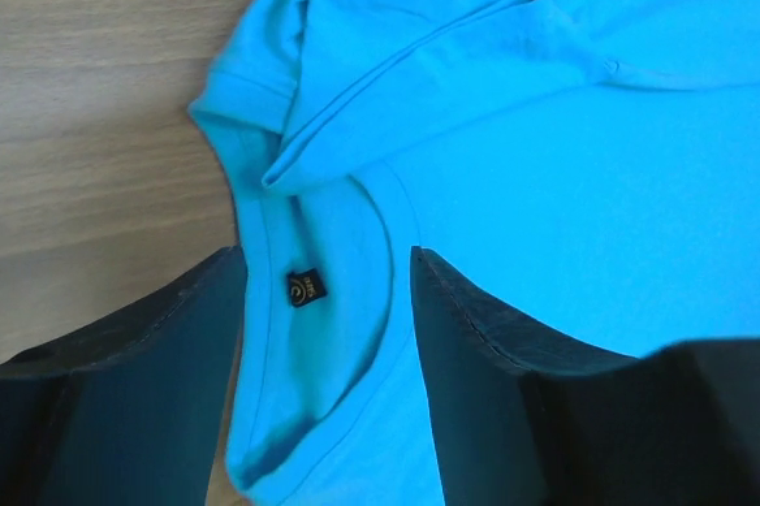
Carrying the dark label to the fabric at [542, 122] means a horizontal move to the right in the frame.
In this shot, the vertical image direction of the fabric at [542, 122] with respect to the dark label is up.
